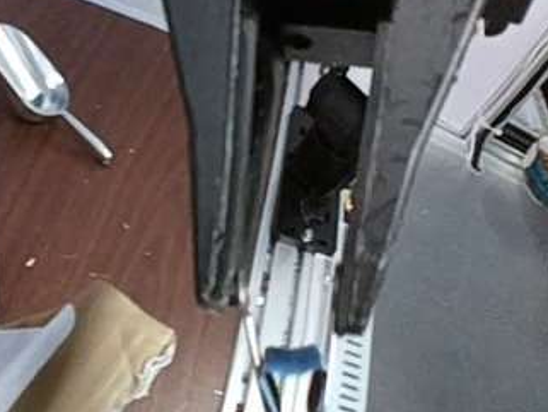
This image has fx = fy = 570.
Of the surface at <46, 382> and the surface at <506, 349>, which has the smaller depth? Answer: the surface at <46, 382>
the depth at the surface at <147, 303>? Round it. Answer: 18 inches
What's the spatial distance between the surface at <506, 349> and the surface at <147, 303>? Round it. Answer: 16 inches
Looking at this photo, what's the depth of the surface at <543, 70>? Round it. Answer: 27 inches
